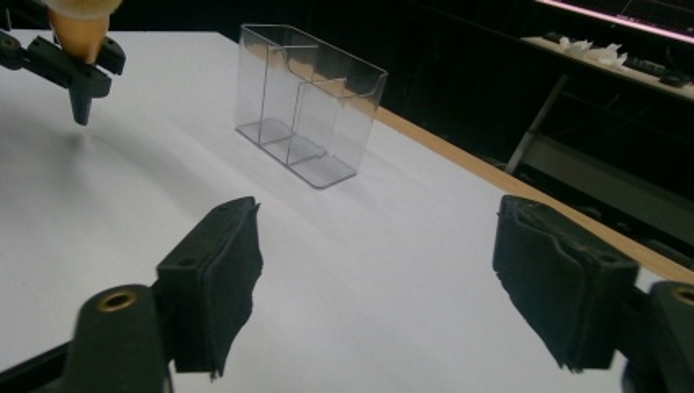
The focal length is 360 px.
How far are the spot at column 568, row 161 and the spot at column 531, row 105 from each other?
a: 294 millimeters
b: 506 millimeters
a
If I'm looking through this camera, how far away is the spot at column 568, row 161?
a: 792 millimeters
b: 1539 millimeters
b
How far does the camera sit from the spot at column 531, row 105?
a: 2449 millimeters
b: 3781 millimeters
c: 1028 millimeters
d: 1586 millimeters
d
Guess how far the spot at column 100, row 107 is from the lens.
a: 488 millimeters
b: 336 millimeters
b
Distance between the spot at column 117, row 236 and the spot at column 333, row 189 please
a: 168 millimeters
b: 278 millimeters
a
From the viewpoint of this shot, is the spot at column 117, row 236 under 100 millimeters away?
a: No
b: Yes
a
